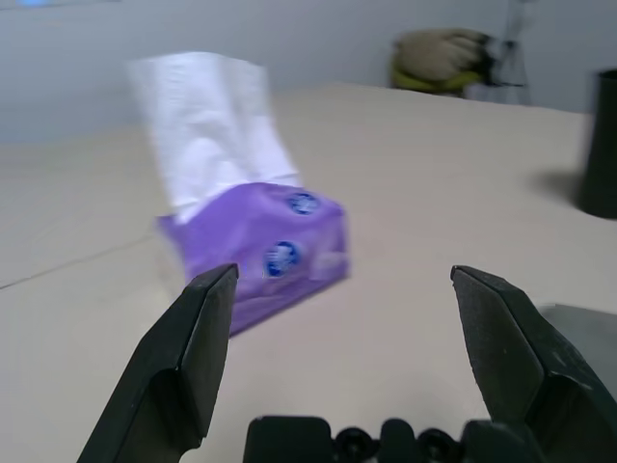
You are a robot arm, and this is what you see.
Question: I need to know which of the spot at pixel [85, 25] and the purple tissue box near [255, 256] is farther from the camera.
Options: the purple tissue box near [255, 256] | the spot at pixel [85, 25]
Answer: the spot at pixel [85, 25]

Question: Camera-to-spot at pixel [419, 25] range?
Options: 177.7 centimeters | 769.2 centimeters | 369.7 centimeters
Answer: 177.7 centimeters

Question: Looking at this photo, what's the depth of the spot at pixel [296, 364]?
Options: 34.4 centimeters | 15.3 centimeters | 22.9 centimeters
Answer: 22.9 centimeters

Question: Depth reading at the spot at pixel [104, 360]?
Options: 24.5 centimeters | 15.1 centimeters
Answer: 24.5 centimeters

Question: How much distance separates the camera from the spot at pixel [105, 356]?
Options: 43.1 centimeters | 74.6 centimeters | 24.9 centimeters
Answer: 24.9 centimeters

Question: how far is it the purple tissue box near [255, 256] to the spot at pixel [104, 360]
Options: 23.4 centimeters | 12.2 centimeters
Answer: 12.2 centimeters

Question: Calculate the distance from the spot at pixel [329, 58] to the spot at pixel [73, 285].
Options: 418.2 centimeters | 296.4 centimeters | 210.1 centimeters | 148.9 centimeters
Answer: 148.9 centimeters

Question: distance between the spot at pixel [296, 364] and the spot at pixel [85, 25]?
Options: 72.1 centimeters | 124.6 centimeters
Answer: 124.6 centimeters

